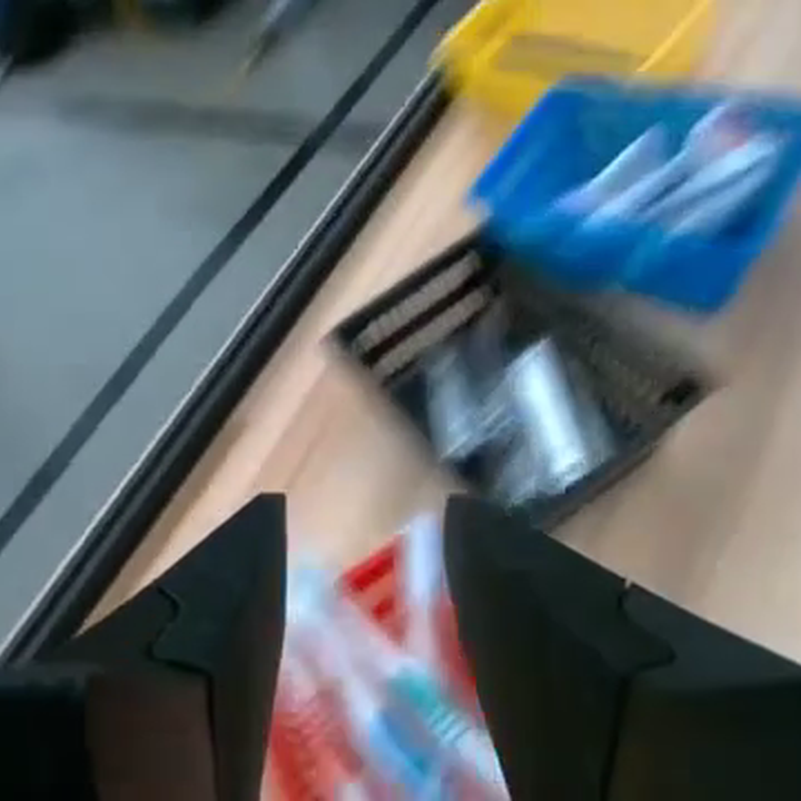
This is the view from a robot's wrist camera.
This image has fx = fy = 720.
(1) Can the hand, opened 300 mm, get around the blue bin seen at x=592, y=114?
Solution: yes
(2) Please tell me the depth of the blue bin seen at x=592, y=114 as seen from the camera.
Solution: roughly 44.0 cm
